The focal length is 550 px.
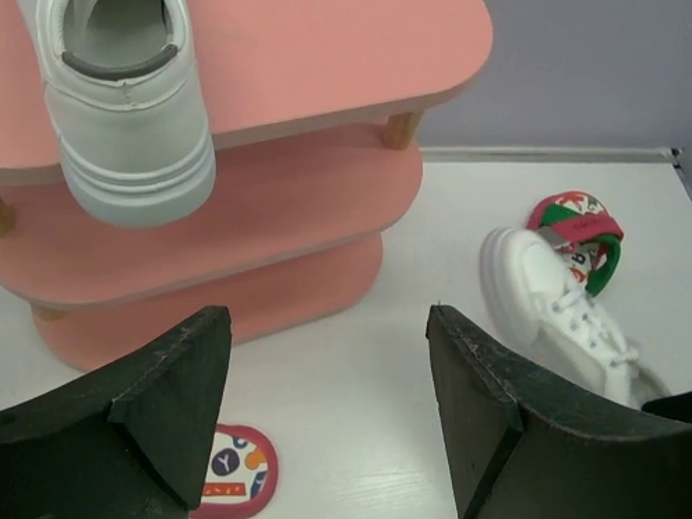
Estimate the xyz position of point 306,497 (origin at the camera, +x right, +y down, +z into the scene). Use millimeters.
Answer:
(-40, 239, 550)

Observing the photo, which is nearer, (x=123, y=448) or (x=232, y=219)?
(x=123, y=448)

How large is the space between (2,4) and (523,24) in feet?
1.752

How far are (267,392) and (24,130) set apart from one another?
0.389 meters

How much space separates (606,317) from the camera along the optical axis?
1.485 ft

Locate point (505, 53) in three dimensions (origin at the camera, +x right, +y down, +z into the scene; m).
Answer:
(0.198, -0.255, 0.668)

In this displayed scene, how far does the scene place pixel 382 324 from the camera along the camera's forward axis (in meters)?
0.658

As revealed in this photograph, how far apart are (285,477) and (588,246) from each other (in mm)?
476

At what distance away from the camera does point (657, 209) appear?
2.755ft

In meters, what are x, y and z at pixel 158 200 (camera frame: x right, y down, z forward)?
(-0.085, -0.027, 0.246)

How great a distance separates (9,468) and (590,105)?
86.5cm

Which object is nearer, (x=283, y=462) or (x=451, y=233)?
(x=283, y=462)

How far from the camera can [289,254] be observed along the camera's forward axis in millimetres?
468

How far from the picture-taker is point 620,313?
73.1 cm

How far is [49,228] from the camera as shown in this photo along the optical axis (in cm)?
42.8

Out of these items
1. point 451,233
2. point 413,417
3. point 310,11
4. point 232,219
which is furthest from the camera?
point 451,233

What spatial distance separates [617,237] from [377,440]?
0.400 meters

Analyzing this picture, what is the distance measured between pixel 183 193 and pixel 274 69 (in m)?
0.117

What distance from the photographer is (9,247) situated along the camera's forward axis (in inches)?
16.30

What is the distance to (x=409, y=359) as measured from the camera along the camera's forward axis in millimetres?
642

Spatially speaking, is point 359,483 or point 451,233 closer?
point 359,483

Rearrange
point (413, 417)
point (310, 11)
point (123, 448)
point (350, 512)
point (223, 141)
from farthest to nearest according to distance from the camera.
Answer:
point (413, 417) → point (350, 512) → point (310, 11) → point (223, 141) → point (123, 448)

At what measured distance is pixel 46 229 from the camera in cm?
42.7
